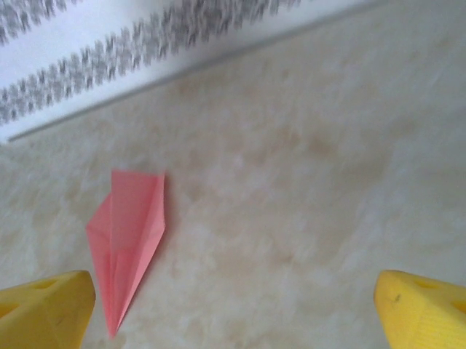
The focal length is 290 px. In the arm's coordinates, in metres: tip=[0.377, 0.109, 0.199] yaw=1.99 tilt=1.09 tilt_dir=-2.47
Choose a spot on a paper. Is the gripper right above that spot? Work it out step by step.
Paper: at (125, 229)
Where the gripper would land: (331, 331)
Gap right in the image ≈ -0.225 m
Gap up in the image ≈ 0.122 m
Image right, in the arm's axes = (cos(yaw), sin(yaw)) = (cos(1.99), sin(1.99)) = (-0.407, 0.913)
Image up, in the arm's axes = (-sin(yaw), cos(yaw)) = (-0.913, -0.407)
Move = gap right × image right + gap up × image up = -0.225 × (-0.407, 0.913) + 0.122 × (-0.913, -0.407) = (-0.020, -0.255) m
New position = tip + move = (0.377, 0.109) + (-0.020, -0.255) = (0.357, -0.146) m
Length of the move = √((-0.020)² + (-0.255)²) = 0.256 m
Lined up (within 0.02 m)? 0.256 ≥ 0.02, so no
